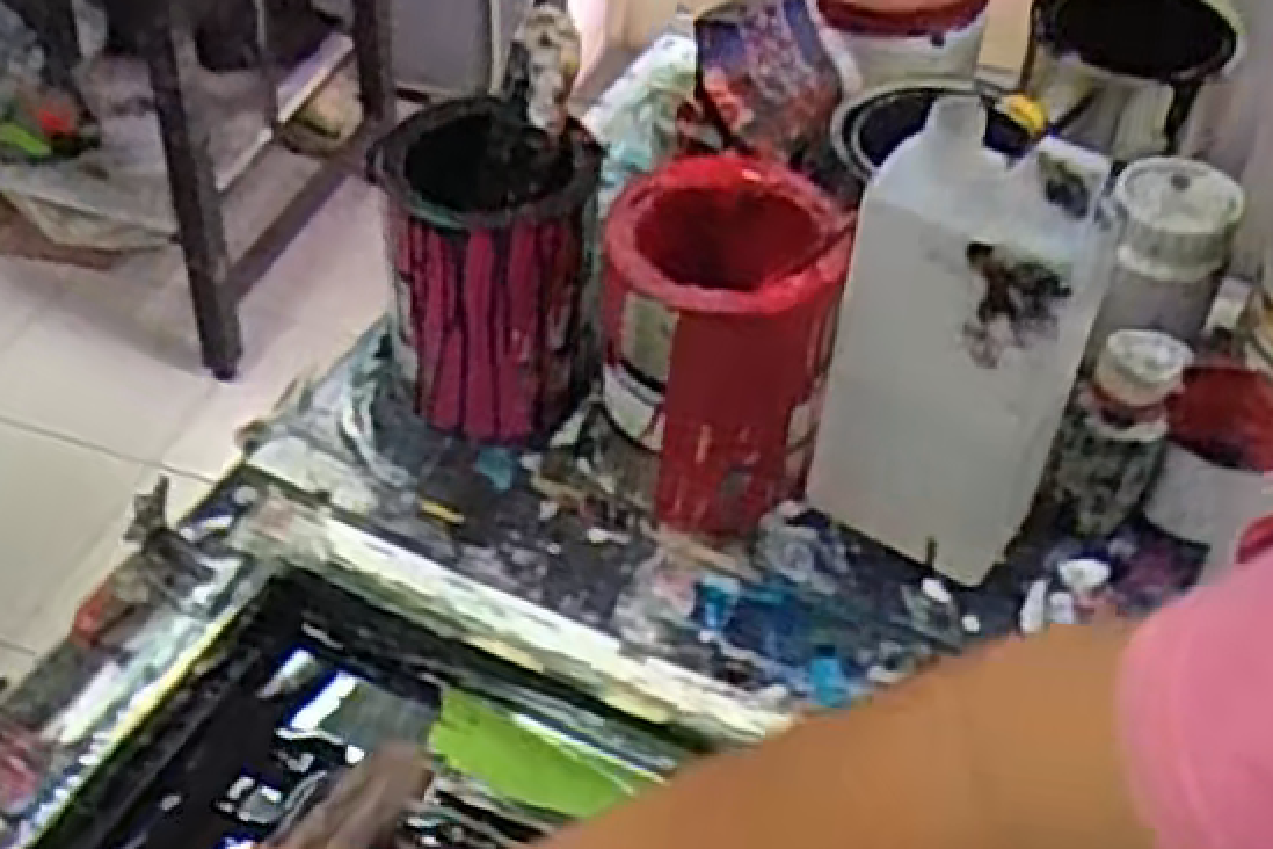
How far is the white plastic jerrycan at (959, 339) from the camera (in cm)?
69.5
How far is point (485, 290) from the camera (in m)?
0.764
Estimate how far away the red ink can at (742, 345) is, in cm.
75.4
